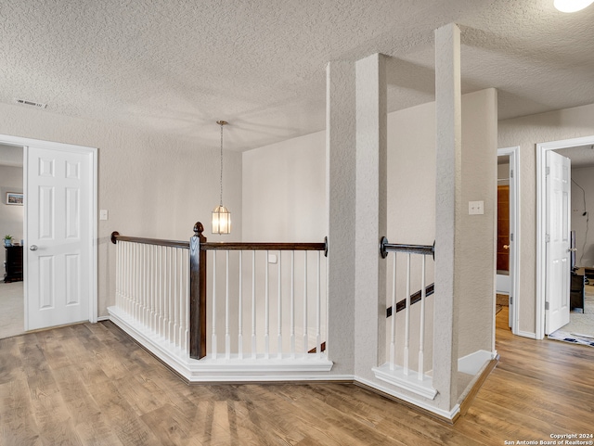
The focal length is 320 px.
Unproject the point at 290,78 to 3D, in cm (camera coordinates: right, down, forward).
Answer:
(-5, -114, 254)

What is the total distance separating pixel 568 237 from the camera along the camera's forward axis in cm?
372

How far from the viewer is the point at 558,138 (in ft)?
10.2

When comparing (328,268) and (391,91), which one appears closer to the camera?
(328,268)

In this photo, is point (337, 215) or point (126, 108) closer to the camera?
point (337, 215)

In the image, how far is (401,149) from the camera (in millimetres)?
3170

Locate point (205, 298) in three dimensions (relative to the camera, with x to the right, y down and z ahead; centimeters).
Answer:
(-67, 55, 237)

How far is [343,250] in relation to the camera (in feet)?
7.44

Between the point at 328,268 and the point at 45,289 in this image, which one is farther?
the point at 45,289

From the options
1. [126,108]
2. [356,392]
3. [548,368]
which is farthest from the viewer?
[126,108]

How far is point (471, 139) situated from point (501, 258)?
4.10 metres

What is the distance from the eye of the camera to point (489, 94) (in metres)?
2.67

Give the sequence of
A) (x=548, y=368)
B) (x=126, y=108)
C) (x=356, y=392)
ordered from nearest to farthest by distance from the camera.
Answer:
(x=356, y=392), (x=548, y=368), (x=126, y=108)

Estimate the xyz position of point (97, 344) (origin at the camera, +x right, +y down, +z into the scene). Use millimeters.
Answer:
(-1807, 1104, 2932)

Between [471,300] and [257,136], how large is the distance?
3.09 m

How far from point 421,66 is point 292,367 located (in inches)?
92.0

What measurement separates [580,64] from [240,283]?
9.32ft

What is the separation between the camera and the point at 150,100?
3.00m

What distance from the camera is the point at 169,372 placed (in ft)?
7.93

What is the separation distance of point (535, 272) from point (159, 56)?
12.6ft

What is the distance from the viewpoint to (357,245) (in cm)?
225

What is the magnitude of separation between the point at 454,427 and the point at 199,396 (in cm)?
153

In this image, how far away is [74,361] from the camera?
2584mm
